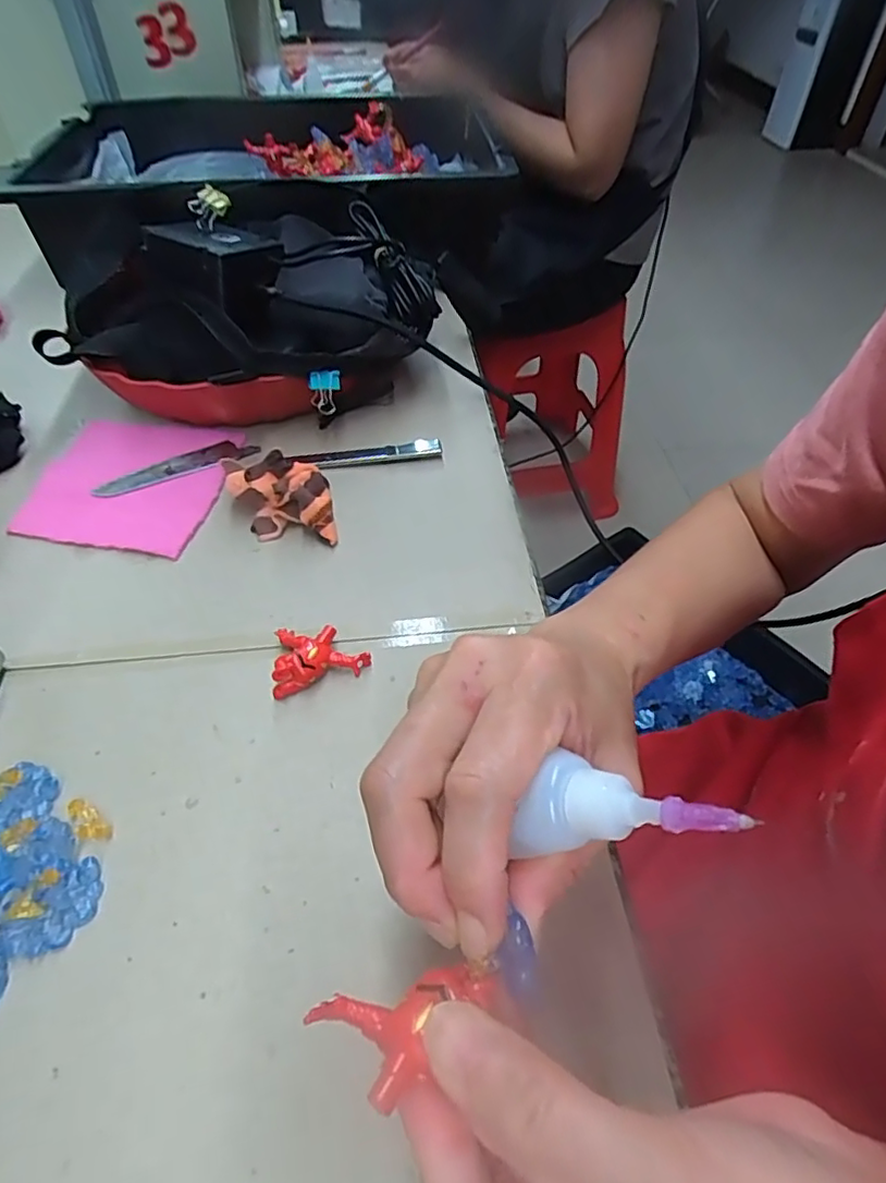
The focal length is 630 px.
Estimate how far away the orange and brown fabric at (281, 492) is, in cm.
38.7
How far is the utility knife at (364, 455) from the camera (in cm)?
43.2
